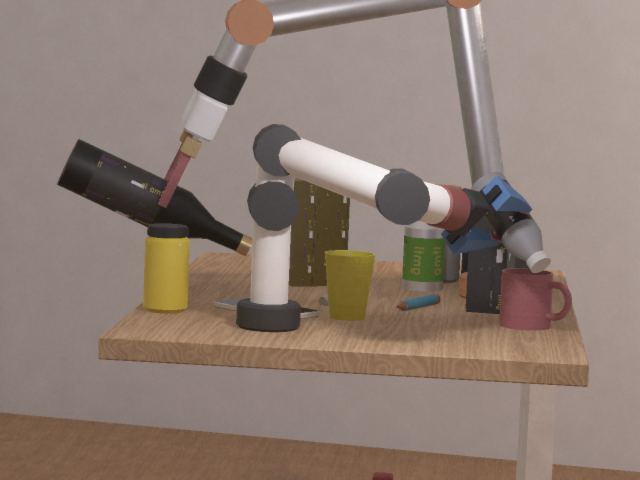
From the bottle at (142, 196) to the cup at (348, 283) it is 0.38 m.
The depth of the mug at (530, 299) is 2.79 m.
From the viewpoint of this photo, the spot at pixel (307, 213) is 3.12 m away.
